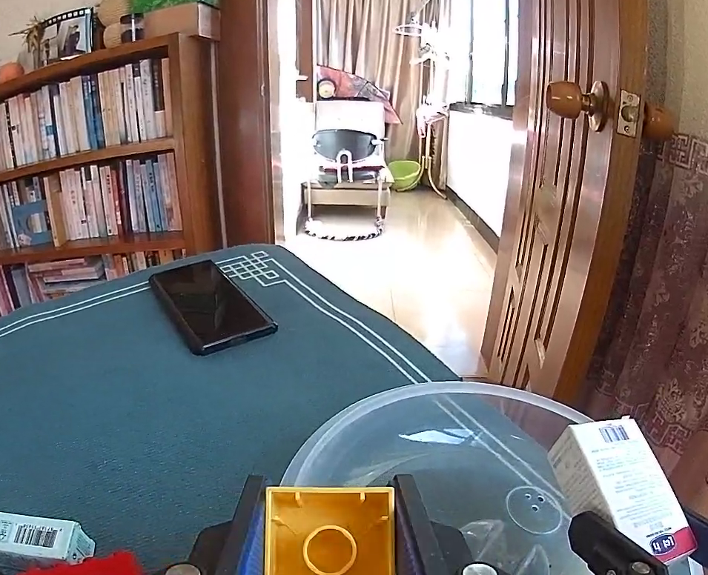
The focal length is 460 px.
**The spot at (216, 417) is how far from the camera? A rough figure will do.**
11 inches

**The spot at (650, 359) is how far from the camera? A rough figure will do.**
22 inches

**The spot at (42, 93) is how far from the camera? A rough figure will do.**
38 inches

**The spot at (368, 46) is how far from the camera? A rough figure will do.**
173 inches

**The spot at (257, 92) is how far from the camera? A rough figure will do.**
45 inches

**The spot at (217, 235) is how far from the camera? A rough figure will do.**
49 inches

**Please tell me the depth of the spot at (559, 170) as seen from the camera. A rough figure will do.**
30 inches

